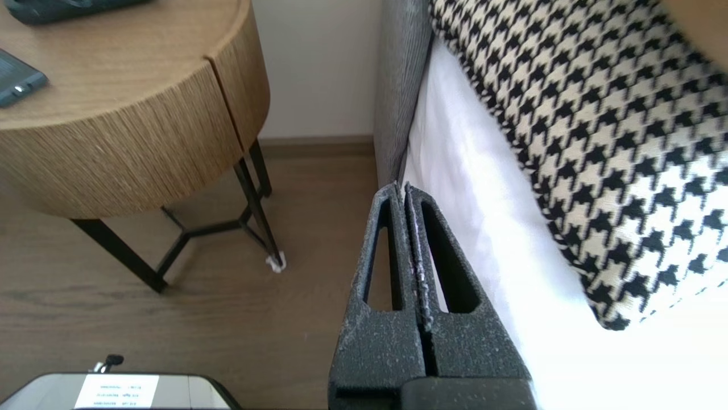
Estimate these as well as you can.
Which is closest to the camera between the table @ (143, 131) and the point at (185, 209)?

That would be the table @ (143, 131).

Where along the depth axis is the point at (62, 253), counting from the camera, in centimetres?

Depth: 87.6 centimetres.

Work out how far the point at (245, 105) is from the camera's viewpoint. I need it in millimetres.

Roughly 485 millimetres from the viewpoint.

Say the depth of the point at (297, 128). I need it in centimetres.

It's 102.9 centimetres away.

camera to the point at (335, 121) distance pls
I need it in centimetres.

It's about 101.4 centimetres away.

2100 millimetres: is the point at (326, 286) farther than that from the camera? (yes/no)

No.

